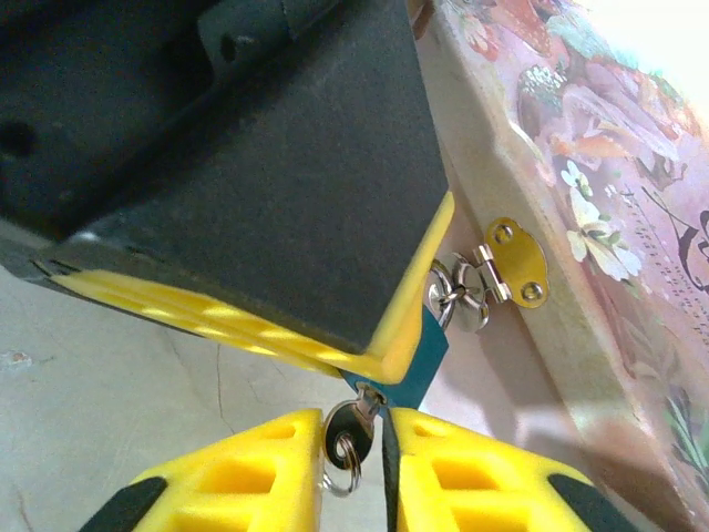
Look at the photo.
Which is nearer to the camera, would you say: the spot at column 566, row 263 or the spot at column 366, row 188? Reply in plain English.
Between the spot at column 566, row 263 and the spot at column 366, row 188, the one closer to the camera is the spot at column 366, row 188.
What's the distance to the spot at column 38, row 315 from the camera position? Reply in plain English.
Relative to the camera, the spot at column 38, row 315 sits at a depth of 118 mm.
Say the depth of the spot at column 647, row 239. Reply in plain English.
The z-distance from the camera to the spot at column 647, row 239 is 127 mm.
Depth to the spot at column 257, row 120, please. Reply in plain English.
The spot at column 257, row 120 appears at a camera distance of 47 mm.
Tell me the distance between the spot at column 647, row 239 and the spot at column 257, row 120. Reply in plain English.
A straight line from the spot at column 647, row 239 to the spot at column 257, row 120 would be 127 mm long.
